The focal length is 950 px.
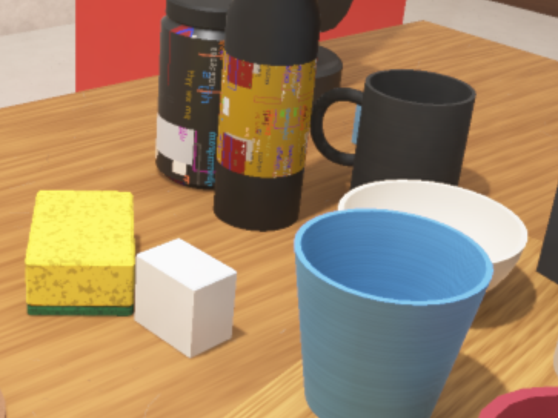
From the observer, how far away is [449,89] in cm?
69.9

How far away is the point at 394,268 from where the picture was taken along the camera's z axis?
0.49m

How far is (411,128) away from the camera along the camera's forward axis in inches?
25.46

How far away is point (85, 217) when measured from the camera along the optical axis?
555 millimetres

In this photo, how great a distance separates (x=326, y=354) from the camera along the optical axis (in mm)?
436

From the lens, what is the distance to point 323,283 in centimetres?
41.7

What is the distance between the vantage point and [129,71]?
2080 millimetres

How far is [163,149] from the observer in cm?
68.4

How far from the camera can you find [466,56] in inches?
41.38
